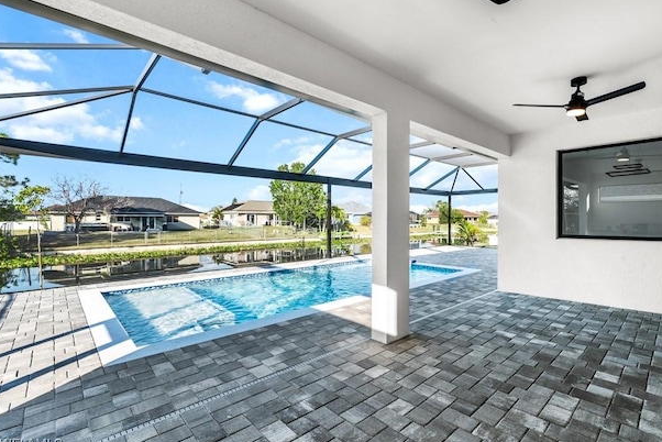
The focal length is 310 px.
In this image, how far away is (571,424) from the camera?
205 centimetres

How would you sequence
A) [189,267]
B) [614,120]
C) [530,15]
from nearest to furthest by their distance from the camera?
1. [530,15]
2. [614,120]
3. [189,267]

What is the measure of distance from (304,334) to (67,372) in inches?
87.0

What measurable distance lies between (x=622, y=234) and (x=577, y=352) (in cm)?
277

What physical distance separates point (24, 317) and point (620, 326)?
26.2 ft

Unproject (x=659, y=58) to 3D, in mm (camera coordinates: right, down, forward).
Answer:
(3294, -1627, 3026)

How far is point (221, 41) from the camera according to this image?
2.26m

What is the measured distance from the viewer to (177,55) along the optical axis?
270cm

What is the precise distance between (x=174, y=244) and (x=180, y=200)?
1.47 m

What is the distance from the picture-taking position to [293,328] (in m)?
3.89

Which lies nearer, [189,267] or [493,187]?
[189,267]

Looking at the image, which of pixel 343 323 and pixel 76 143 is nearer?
pixel 343 323

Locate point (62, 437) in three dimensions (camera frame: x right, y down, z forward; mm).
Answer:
(-1703, 1371, 1998)

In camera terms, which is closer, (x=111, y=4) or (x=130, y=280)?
(x=111, y=4)

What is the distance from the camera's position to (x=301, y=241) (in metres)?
12.0

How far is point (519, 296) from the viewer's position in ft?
18.1

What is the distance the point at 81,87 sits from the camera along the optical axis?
4494 millimetres

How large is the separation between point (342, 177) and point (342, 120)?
319cm

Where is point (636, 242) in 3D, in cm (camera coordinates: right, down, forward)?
(465, 33, 459)

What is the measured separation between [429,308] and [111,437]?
158 inches

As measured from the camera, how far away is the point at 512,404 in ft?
7.50

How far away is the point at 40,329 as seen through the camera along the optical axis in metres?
3.86

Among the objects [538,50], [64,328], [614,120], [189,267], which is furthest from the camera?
[189,267]
